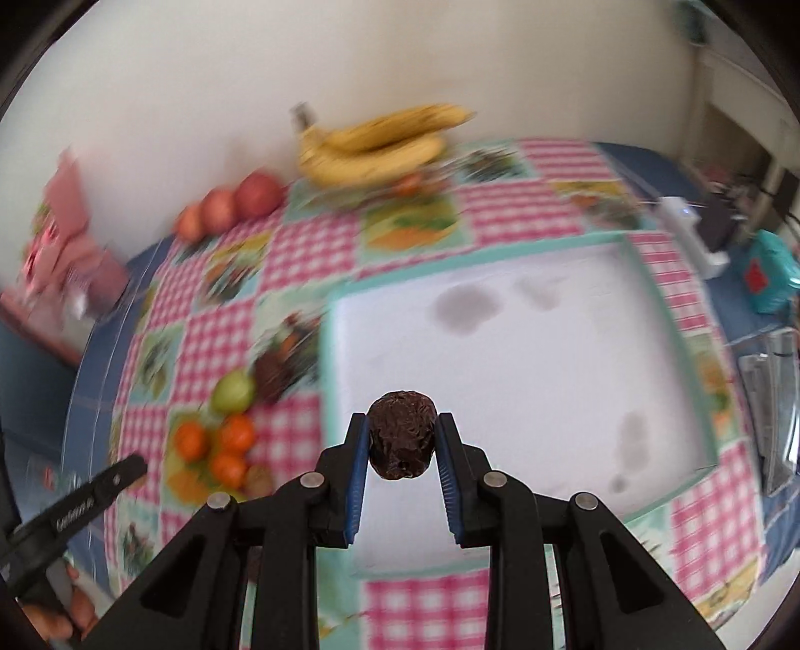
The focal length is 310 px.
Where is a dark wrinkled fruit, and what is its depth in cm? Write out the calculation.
Location: (404, 416)
Endpoints: (400, 391), (404, 477)
Span in pixels = √((404 − 400)² + (477 − 391)²) = 86 px
Actual span ≈ 3.5 cm
Distance = focal length × actual span ÷ span in pixels = 310 × 3.5 ÷ 86 = 12.6 cm
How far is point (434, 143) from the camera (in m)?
0.304
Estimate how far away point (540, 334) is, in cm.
23.2
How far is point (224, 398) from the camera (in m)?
0.238
